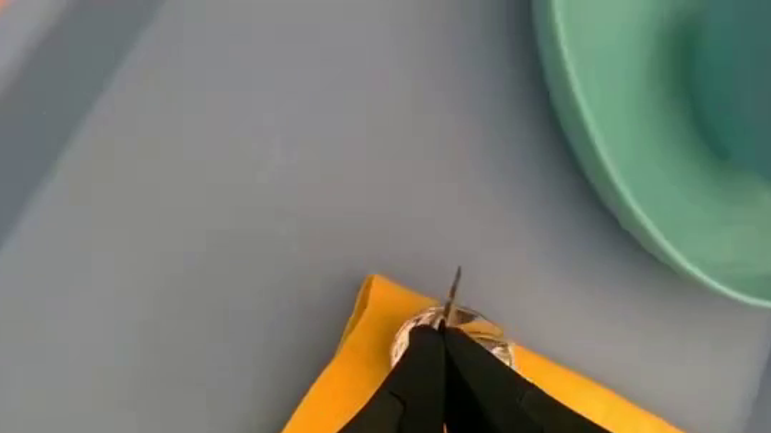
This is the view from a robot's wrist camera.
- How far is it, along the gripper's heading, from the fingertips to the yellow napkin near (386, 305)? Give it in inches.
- 1.7 inches
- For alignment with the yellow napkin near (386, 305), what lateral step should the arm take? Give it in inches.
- 0.5 inches left
